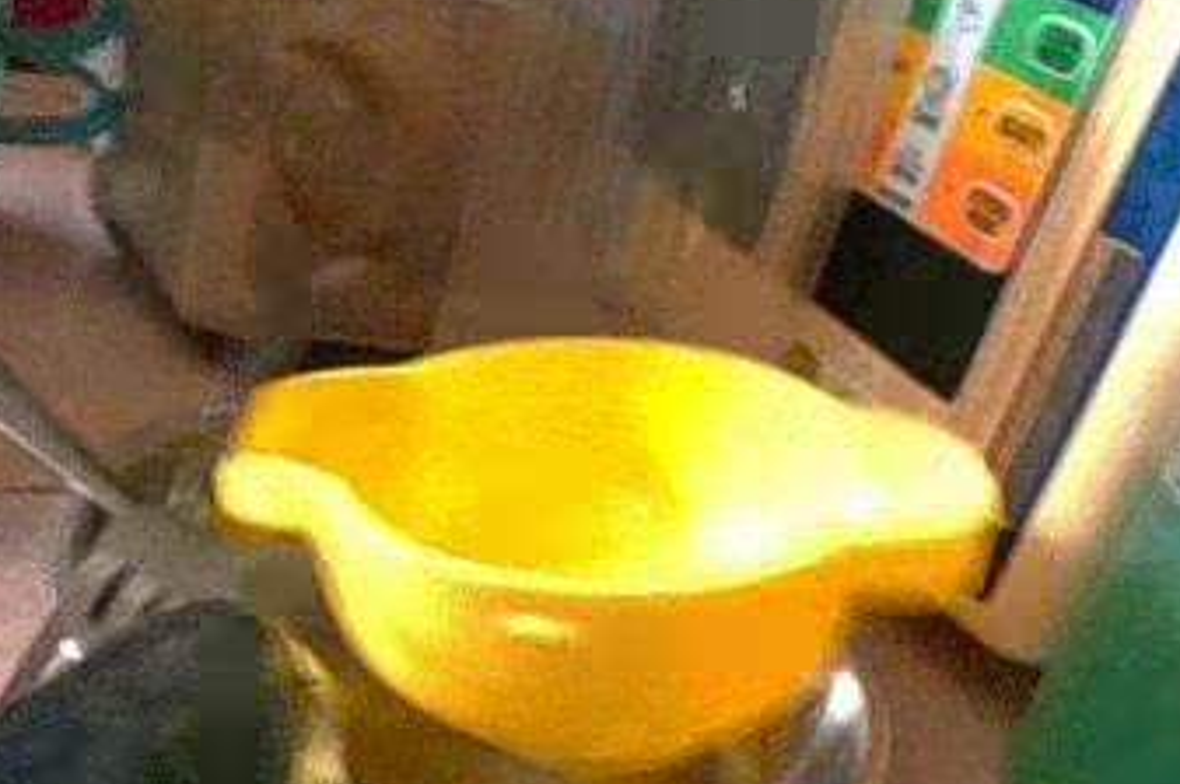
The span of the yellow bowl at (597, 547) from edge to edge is 11.5cm.
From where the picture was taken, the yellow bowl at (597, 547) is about 28.3cm away.
